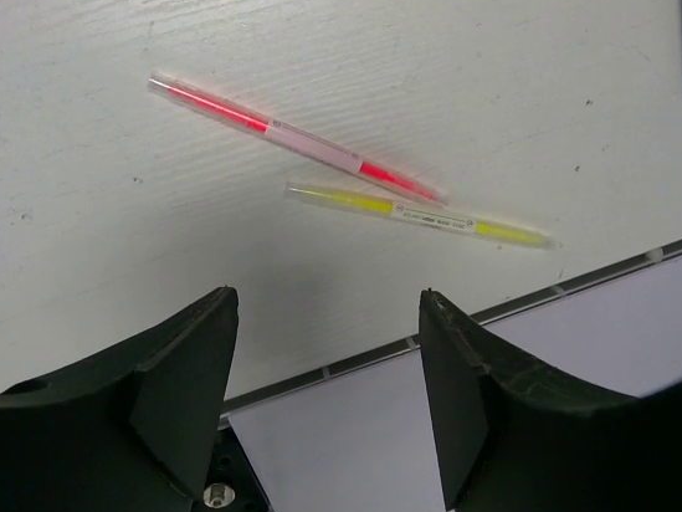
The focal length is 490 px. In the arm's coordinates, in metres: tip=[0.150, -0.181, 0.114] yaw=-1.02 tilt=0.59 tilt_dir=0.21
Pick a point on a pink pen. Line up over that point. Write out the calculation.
Pink pen: pixel (282, 134)
Spot straight below the gripper: (289, 212)
Error right in the picture: about -0.003 m
Error up in the picture: about 0.039 m
Picture right, in the arm's axes = (cos(yaw), sin(yaw)) = (cos(-1.02), sin(-1.02)) = (0.523, -0.852)
Picture up, in the arm's axes = (-sin(yaw), cos(yaw)) = (0.852, 0.523)
Move = error right * picture right + error up * picture up = -0.003 * (0.523, -0.852) + 0.039 * (0.852, 0.523) = (0.032, 0.023) m
Target = tip + move = (0.150, -0.181) + (0.032, 0.023) = (0.182, -0.158) m
Length of the move = sqrt(0.032^2 + 0.023^2) = 0.039 m
Lined up before the move (within 0.02 m)? 0.039 >= 0.02, so no
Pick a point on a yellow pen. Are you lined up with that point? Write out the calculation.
Yellow pen: pixel (422, 215)
Spot straight below the gripper: (289, 212)
Error right in the picture: about 0.069 m
Error up in the picture: about -0.004 m
Picture right, in the arm's axes = (cos(yaw), sin(yaw)) = (cos(-1.02), sin(-1.02)) = (0.523, -0.852)
Picture up, in the arm's axes = (-sin(yaw), cos(yaw)) = (0.852, 0.523)
Move = error right * picture right + error up * picture up = 0.069 * (0.523, -0.852) + (-0.004) * (0.852, 0.523) = (0.033, -0.061) m
Target = tip + move = (0.150, -0.181) + (0.033, -0.061) = (0.183, -0.242) m
Length of the move = sqrt(0.033^2 + (-0.061)^2) = 0.069 m
Lined up (within 0.02 m)? 0.069 >= 0.02, so no
